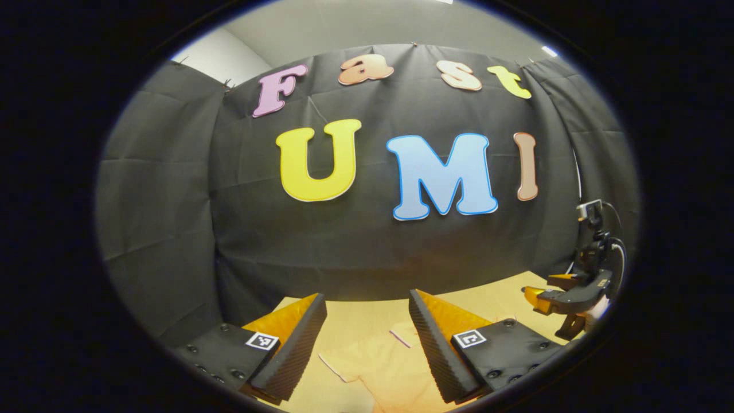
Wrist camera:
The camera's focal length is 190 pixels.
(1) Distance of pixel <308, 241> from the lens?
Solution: ~405 millimeters
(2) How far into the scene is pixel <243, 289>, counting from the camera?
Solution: ~423 millimeters
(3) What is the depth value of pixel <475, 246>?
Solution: ~381 millimeters
